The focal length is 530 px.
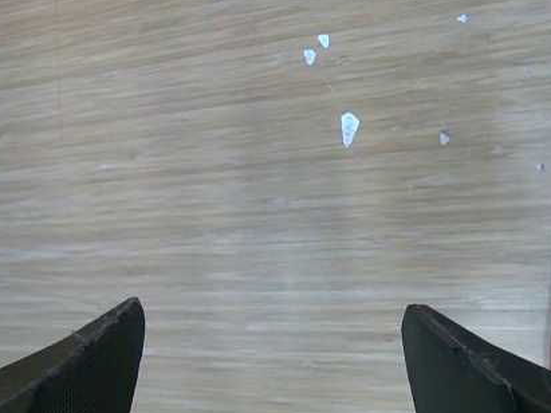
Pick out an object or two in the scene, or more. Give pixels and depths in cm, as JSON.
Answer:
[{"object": "table", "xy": [193, 196], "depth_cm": 30.1}]

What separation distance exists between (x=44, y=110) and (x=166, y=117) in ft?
0.279

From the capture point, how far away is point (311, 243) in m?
0.280

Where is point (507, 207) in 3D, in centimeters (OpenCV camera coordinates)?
(10.9, 0.0, 24.6)

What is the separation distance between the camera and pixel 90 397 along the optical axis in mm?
105

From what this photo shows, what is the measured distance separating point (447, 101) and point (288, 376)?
0.550 ft

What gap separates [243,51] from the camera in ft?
0.929

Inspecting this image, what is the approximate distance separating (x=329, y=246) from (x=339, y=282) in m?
0.020

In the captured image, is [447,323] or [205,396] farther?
[205,396]

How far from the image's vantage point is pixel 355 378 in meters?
0.278

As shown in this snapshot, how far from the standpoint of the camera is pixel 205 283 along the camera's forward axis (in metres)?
0.303

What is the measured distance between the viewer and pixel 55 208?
33.4 centimetres

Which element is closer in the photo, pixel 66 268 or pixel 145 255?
pixel 145 255

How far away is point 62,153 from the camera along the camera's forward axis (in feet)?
1.077

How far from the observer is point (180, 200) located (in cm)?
30.4

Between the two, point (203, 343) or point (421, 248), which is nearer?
point (421, 248)

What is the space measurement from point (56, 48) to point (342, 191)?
191mm

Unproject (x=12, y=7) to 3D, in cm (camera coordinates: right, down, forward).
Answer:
(-15.8, -11.9, 33.0)
